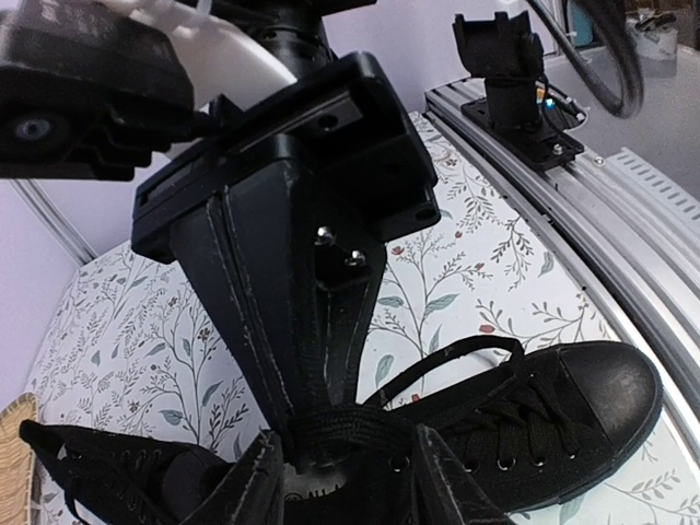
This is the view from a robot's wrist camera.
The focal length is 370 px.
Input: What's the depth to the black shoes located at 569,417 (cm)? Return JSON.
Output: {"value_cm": 14.2}
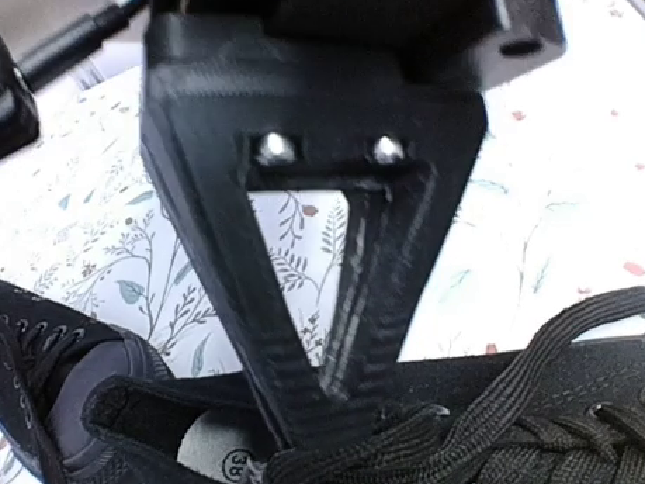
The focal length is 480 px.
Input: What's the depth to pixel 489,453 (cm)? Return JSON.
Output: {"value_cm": 10.1}
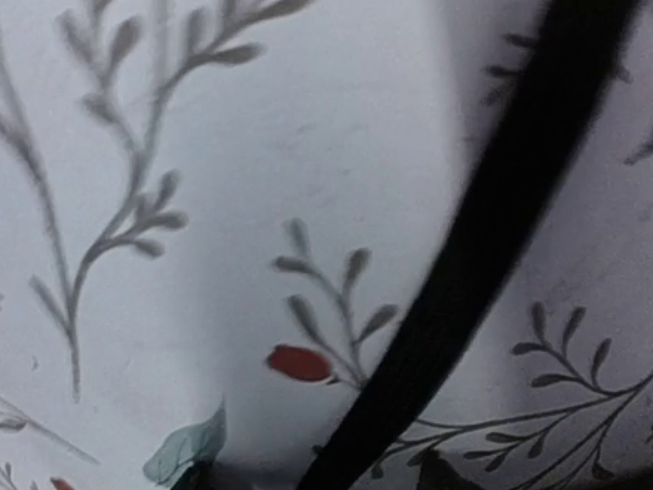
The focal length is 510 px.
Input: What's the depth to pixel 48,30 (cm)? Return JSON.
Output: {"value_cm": 5.6}
